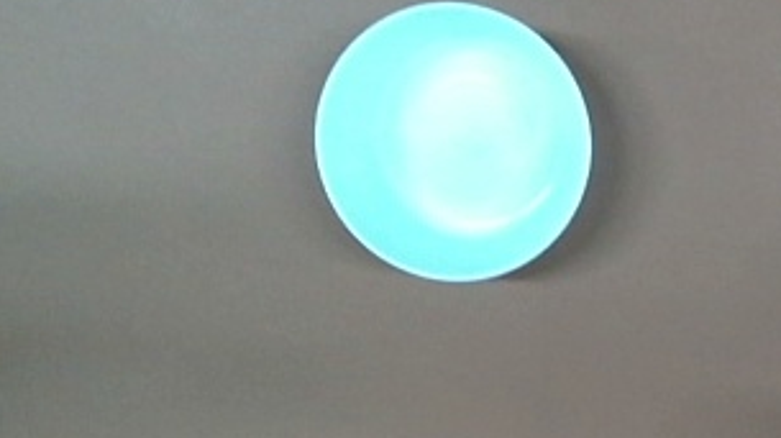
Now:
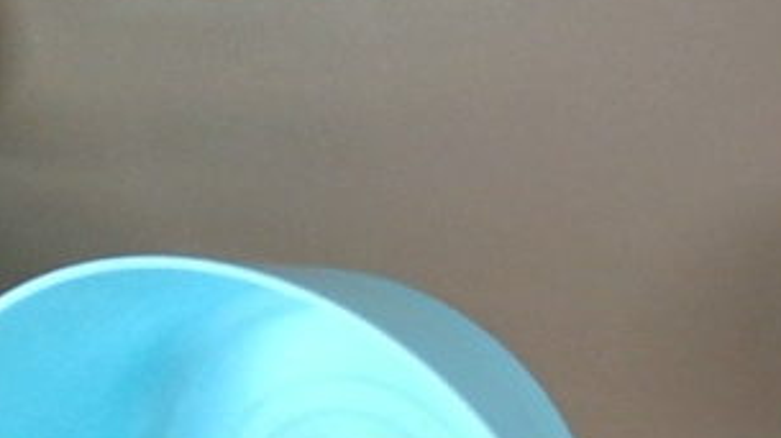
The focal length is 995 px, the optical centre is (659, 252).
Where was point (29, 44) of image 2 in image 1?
out of view
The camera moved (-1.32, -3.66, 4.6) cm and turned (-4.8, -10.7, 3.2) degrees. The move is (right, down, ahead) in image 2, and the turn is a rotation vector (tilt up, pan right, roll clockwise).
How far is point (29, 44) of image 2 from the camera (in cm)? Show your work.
Same point in image 1: out of view, so can't triangulate
Depth by eye ≈ 47.3 cm
